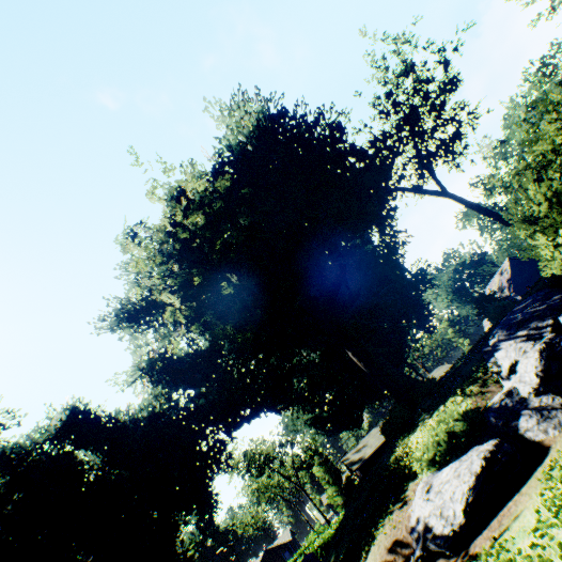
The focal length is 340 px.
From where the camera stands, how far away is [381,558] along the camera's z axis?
10.3 m

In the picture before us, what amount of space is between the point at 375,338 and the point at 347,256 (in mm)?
15057

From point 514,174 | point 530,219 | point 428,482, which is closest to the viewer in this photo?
point 530,219

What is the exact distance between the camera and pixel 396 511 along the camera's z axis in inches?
464

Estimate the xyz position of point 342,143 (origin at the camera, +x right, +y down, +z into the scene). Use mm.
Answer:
(4485, -10136, 25240)

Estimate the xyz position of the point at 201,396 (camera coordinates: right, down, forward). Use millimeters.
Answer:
(-7202, 10381, 30655)

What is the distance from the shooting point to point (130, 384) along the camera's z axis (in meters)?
31.3

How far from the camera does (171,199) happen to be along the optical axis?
31249 millimetres

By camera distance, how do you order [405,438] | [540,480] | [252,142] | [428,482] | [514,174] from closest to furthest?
[540,480], [428,482], [405,438], [252,142], [514,174]

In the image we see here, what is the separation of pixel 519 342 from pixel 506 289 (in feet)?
184

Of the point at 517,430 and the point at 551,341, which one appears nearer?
the point at 517,430

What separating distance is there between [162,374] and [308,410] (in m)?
20.6

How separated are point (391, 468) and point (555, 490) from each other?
9473 mm

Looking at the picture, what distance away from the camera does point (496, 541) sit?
745 cm

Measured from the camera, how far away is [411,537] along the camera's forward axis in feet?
32.1

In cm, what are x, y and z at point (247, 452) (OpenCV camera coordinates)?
(-531, 2661, 5299)

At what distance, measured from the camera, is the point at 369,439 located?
1934 inches

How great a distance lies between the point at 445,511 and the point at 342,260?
20702mm

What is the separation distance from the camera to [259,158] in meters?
25.1

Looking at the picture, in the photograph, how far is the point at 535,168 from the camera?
51.2m

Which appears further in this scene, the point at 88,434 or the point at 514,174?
the point at 514,174

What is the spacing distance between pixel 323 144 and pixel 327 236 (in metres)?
8.48

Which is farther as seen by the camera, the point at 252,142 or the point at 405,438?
the point at 252,142
